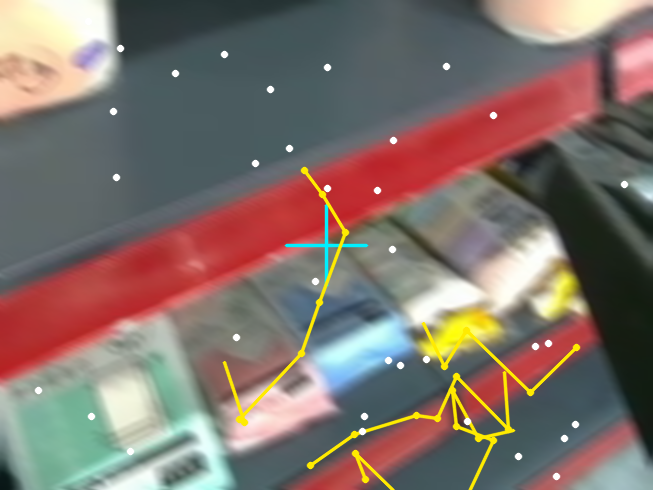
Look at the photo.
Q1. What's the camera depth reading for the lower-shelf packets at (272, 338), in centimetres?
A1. 77.3 cm

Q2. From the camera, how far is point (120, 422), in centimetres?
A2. 65.0 cm

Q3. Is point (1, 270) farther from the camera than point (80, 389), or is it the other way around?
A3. Point (80, 389)

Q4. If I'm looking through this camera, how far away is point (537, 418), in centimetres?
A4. 124.3 cm

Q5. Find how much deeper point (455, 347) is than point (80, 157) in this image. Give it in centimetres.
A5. 45.8 cm

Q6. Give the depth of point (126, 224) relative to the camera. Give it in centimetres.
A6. 34.7 cm

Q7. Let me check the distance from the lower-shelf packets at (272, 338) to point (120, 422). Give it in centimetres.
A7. 18.9 cm

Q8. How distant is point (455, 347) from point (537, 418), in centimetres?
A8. 47.6 cm

